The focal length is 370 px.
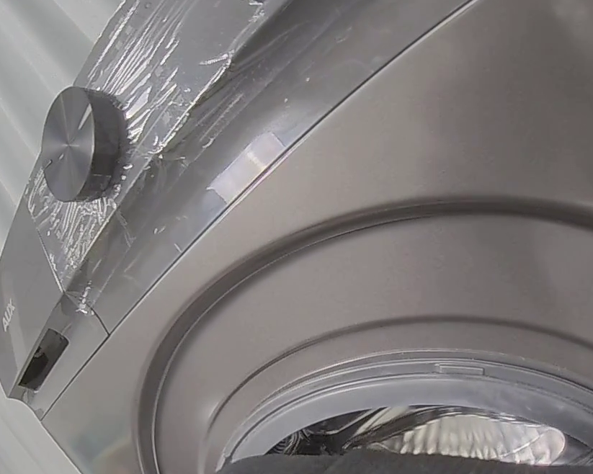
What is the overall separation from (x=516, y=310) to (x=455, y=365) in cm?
3.5

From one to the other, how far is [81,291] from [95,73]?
0.13m

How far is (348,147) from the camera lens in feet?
0.47

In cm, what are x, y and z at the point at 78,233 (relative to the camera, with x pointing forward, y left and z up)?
(19.6, 12.3, 0.8)

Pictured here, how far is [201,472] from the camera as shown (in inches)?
9.09

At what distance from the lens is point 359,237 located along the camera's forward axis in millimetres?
155

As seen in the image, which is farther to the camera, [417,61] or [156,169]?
[156,169]

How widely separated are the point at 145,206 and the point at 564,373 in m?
0.20

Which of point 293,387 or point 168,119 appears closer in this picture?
point 168,119

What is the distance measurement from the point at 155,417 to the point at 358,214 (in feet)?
0.66

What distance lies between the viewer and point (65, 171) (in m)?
0.18

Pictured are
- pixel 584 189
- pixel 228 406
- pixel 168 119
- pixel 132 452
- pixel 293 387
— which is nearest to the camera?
pixel 584 189

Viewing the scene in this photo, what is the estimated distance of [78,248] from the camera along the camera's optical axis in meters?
0.20

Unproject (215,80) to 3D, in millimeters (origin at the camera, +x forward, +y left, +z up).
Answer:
(148, 30, 63)

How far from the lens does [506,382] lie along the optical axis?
0.14 meters

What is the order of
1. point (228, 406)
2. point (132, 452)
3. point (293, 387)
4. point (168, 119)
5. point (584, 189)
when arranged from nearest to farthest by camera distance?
point (584, 189) < point (168, 119) < point (293, 387) < point (228, 406) < point (132, 452)

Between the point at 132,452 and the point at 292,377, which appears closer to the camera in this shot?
the point at 292,377

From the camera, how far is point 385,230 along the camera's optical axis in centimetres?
15.1

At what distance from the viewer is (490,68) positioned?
122mm

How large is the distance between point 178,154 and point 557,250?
6.20 inches

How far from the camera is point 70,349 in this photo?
235mm

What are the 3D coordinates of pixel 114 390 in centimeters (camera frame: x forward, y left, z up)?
(22.9, 12.9, -10.3)

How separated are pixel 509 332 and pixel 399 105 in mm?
99
